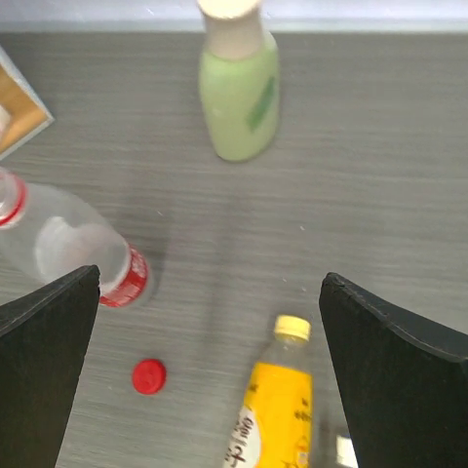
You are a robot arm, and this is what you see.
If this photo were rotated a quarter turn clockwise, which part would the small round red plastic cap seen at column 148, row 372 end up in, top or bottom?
Top.
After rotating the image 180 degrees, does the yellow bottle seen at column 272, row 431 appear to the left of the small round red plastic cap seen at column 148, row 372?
Yes.
